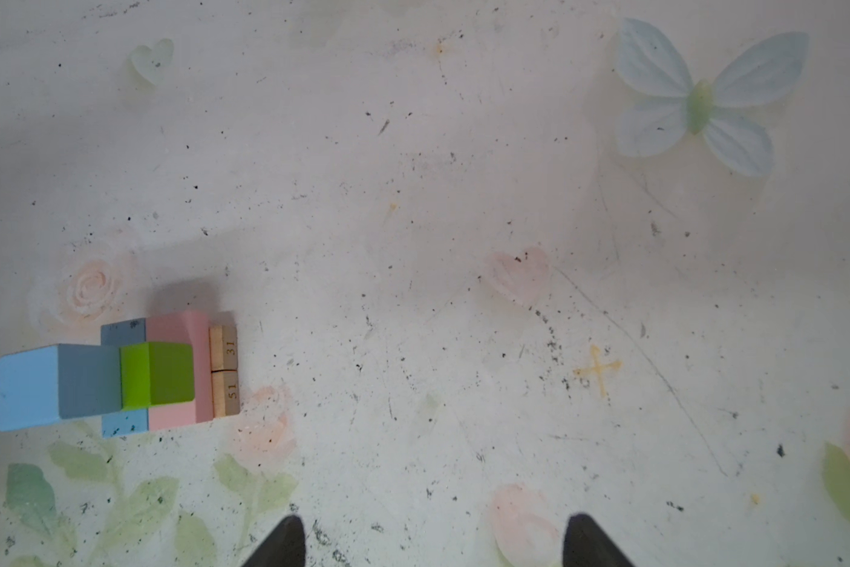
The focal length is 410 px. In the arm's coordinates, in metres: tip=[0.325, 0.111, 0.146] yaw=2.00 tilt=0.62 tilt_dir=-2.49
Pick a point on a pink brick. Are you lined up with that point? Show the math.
Pink brick: at (182, 326)
Spot straight below the gripper: (468, 436)
Offset right in the image ≈ -0.157 m
Offset up in the image ≈ 0.058 m
Image right, in the arm's axes = (cos(yaw), sin(yaw)) = (cos(2.00), sin(2.00)) = (-0.416, 0.909)
Image up, in the arm's axes = (-sin(yaw), cos(yaw)) = (-0.909, -0.416)
Move = offset right · image right + offset up · image up = -0.157 · (-0.416, 0.909) + 0.058 · (-0.909, -0.416) = (0.013, -0.167) m
Goal = tip + move = (0.325, 0.111) + (0.013, -0.167) = (0.338, -0.056) m
Length of the move = √(0.013² + (-0.167)²) = 0.168 m
Lined up (within 0.02 m)? 0.168 ≥ 0.02, so no
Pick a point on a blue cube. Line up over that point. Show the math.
Blue cube: at (57, 382)
Spot straight below the gripper: (468, 436)
Offset right in the image ≈ -0.163 m
Offset up in the image ≈ 0.032 m
Image right, in the arm's axes = (cos(yaw), sin(yaw)) = (cos(2.00), sin(2.00)) = (-0.416, 0.909)
Image up, in the arm's axes = (-sin(yaw), cos(yaw)) = (-0.909, -0.416)
Move = offset right · image right + offset up · image up = -0.163 · (-0.416, 0.909) + 0.032 · (-0.909, -0.416) = (0.039, -0.161) m
Goal = tip + move = (0.325, 0.111) + (0.039, -0.161) = (0.364, -0.050) m
Length of the move = √(0.039² + (-0.161)²) = 0.166 m
Already lined up (within 0.02 m)? 0.166 ≥ 0.02, so no
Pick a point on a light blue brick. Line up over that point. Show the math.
Light blue brick: at (117, 334)
Spot straight below the gripper: (468, 436)
Offset right in the image ≈ -0.198 m
Offset up in the image ≈ 0.054 m
Image right, in the arm's axes = (cos(yaw), sin(yaw)) = (cos(2.00), sin(2.00)) = (-0.416, 0.909)
Image up, in the arm's axes = (-sin(yaw), cos(yaw)) = (-0.909, -0.416)
Move = offset right · image right + offset up · image up = -0.198 · (-0.416, 0.909) + 0.054 · (-0.909, -0.416) = (0.033, -0.202) m
Goal = tip + move = (0.325, 0.111) + (0.033, -0.202) = (0.358, -0.091) m
Length of the move = √(0.033² + (-0.202)²) = 0.205 m
Already lined up (within 0.02 m)? 0.205 ≥ 0.02, so no
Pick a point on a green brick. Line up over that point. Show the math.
Green brick: at (153, 364)
Spot straight below the gripper: (468, 436)
Offset right in the image ≈ -0.149 m
Offset up in the image ≈ 0.037 m
Image right, in the arm's axes = (cos(yaw), sin(yaw)) = (cos(2.00), sin(2.00)) = (-0.416, 0.909)
Image up, in the arm's axes = (-sin(yaw), cos(yaw)) = (-0.909, -0.416)
Move = offset right · image right + offset up · image up = -0.149 · (-0.416, 0.909) + 0.037 · (-0.909, -0.416) = (0.028, -0.151) m
Goal = tip + move = (0.325, 0.111) + (0.028, -0.151) = (0.353, -0.040) m
Length of the move = √(0.028² + (-0.151)²) = 0.154 m
Already lined up (within 0.02 m)? 0.154 ≥ 0.02, so no
